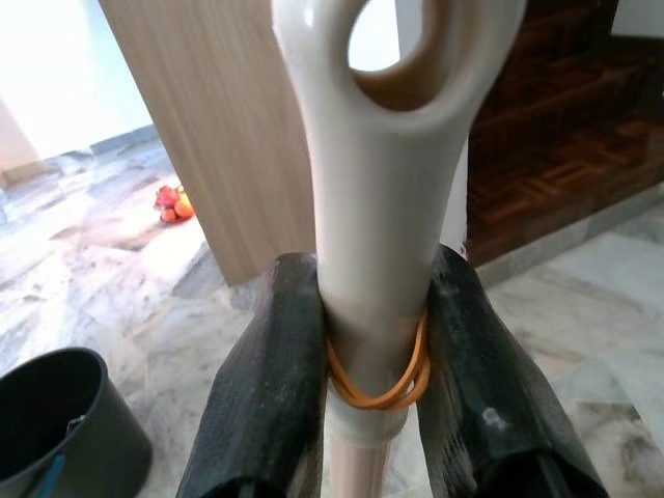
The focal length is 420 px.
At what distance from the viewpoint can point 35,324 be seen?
1.442 metres

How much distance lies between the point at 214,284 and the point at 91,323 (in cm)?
41.4

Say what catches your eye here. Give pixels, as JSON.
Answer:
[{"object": "handle", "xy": [379, 208]}]

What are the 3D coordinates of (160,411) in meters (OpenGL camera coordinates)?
(-0.433, -0.408, -1.048)

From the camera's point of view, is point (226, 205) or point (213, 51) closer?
point (213, 51)

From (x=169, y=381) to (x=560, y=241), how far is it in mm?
1141

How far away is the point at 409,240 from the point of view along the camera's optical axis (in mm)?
66

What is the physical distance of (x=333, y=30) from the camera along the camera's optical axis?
75 mm

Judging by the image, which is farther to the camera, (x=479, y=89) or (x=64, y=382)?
(x=64, y=382)

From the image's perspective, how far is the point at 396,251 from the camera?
66mm

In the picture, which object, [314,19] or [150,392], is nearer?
[314,19]

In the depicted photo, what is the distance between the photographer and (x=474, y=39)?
0.082 m

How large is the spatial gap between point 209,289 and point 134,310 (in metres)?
0.255

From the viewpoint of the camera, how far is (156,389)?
3.629ft

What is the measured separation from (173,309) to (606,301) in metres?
1.235

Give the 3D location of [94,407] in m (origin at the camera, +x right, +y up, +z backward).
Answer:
(-0.444, -0.297, -0.782)

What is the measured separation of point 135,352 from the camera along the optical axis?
48.63 inches

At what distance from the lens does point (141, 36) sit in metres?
0.929
